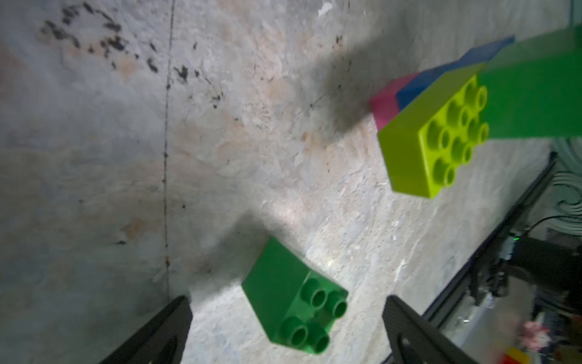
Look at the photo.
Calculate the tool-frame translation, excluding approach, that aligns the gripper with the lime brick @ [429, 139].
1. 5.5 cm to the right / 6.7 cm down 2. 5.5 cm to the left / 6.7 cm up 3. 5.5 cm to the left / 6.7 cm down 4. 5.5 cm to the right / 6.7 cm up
4
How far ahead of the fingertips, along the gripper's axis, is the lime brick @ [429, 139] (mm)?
16 mm.
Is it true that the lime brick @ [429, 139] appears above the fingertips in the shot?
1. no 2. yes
2
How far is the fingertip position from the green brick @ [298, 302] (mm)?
12 mm.
